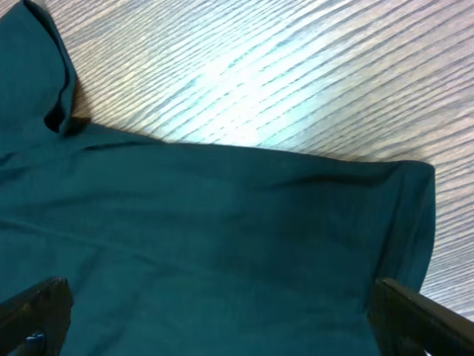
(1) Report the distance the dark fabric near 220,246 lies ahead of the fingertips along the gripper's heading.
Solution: 0.180 meters
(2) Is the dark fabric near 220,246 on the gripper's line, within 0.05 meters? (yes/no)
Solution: No
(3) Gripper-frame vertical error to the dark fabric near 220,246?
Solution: Down: 0.117 meters
